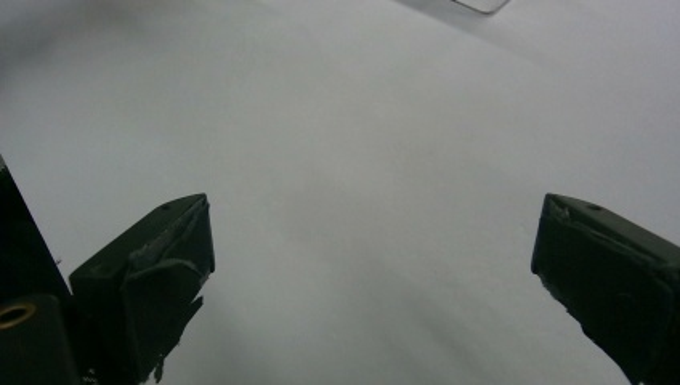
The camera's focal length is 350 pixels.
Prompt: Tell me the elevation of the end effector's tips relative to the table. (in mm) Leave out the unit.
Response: 68

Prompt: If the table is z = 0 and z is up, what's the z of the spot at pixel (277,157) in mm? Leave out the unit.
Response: 0

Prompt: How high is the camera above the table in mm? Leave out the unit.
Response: 172

